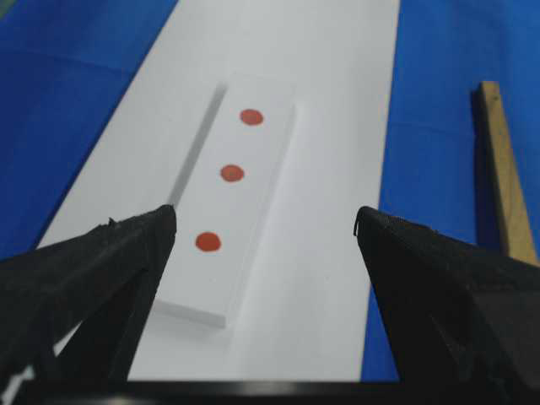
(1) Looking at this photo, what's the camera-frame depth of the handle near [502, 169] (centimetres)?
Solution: 42.2 cm.
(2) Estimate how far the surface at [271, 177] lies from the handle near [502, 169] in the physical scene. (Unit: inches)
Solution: 7.4 in.
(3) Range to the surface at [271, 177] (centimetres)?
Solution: 38.5 cm.
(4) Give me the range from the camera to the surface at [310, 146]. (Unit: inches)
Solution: 16.9 in.
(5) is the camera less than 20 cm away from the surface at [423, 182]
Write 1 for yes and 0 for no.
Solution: 0
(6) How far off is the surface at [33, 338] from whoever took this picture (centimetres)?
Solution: 9.0 cm.
